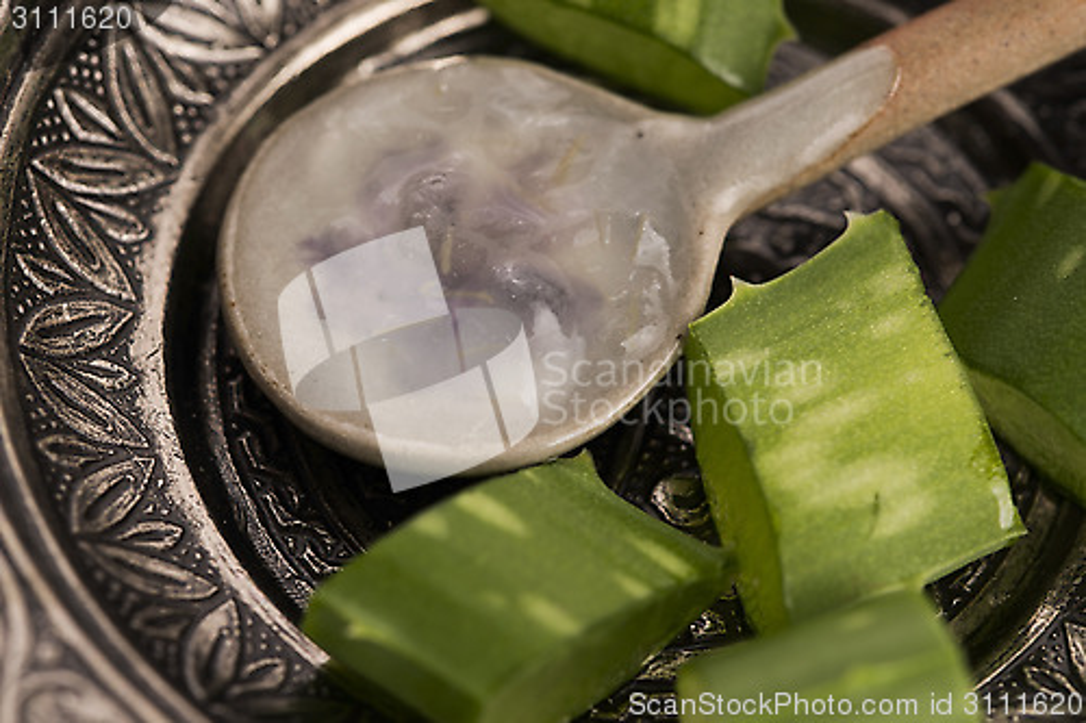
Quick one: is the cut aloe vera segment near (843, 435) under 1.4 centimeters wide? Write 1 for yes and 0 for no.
0

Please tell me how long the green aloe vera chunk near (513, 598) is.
3.7 centimeters

